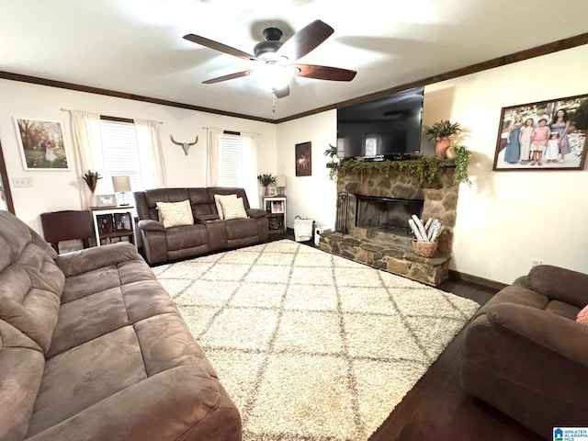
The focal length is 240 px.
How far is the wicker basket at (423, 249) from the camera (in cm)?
289.3
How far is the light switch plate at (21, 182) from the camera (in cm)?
313.1
